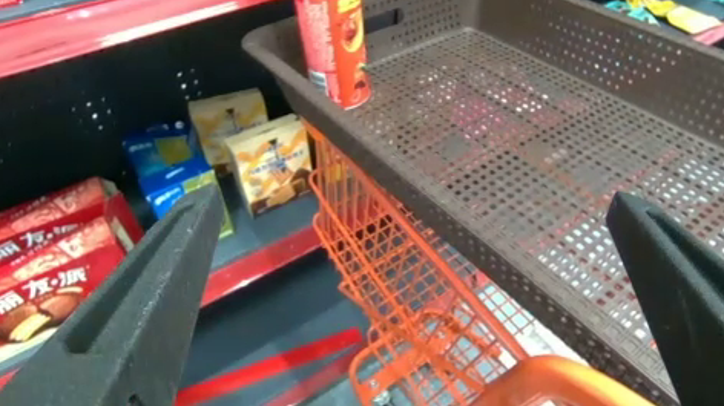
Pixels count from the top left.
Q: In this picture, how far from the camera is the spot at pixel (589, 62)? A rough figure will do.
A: 0.56 meters
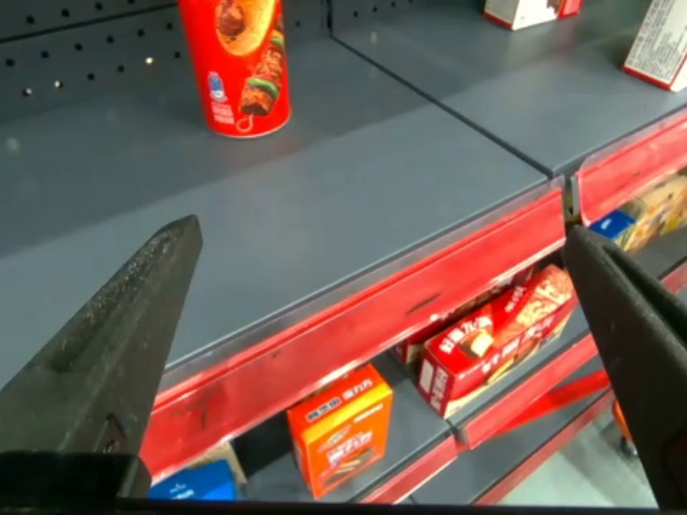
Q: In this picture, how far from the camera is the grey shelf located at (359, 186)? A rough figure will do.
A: 0.32 meters
